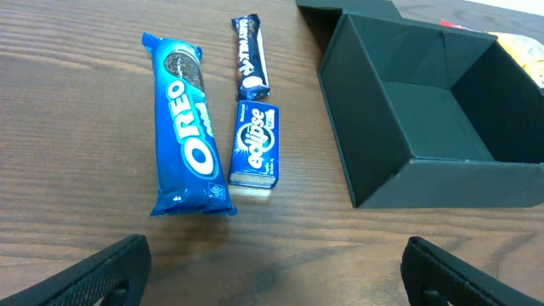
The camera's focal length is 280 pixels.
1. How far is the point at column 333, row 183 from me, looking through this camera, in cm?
25.2 cm
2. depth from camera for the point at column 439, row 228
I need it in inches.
9.8 in
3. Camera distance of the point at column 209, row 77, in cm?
29.5 cm
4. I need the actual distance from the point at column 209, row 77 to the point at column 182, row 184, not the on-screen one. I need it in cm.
15.2 cm
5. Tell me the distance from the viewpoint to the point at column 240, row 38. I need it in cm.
30.5 cm
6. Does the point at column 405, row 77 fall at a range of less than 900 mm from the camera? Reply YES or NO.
YES
